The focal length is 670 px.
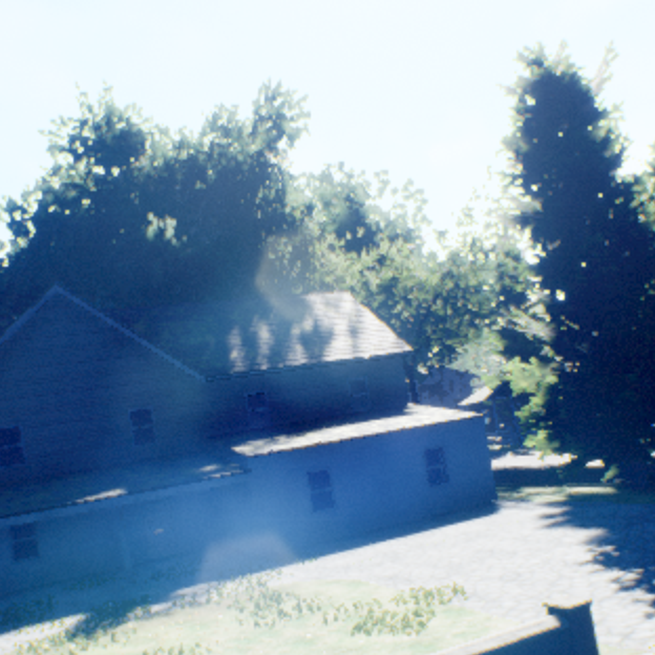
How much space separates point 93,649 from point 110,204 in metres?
35.0

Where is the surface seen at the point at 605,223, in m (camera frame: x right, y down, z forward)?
(9.36, -3.37, 24.21)

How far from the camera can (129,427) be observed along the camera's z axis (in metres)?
26.1

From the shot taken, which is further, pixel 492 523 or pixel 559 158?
pixel 559 158

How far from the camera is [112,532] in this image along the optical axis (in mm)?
24854

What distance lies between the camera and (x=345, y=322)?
34.1 meters

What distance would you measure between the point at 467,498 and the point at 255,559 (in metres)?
9.21

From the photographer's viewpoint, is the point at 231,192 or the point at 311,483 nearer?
the point at 311,483

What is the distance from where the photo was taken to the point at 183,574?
20.9m

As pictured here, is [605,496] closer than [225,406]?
Yes

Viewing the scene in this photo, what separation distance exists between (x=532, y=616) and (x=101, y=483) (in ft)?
51.1

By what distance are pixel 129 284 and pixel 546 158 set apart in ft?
89.0

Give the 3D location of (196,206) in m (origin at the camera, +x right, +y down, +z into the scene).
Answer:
(-9.31, -8.22, 47.84)

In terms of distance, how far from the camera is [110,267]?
41847mm

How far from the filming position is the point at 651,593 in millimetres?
11770

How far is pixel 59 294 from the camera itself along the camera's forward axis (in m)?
26.1

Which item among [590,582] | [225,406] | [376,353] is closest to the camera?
[590,582]

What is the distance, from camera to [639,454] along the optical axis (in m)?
22.4

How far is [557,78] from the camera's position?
24.9 metres

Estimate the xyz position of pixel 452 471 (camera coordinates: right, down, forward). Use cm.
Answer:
(484, 572, 2622)

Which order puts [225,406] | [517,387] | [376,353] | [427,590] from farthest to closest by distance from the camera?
[376,353] > [225,406] > [517,387] > [427,590]

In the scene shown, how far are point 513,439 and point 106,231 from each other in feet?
136

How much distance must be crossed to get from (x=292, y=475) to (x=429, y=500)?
575 centimetres
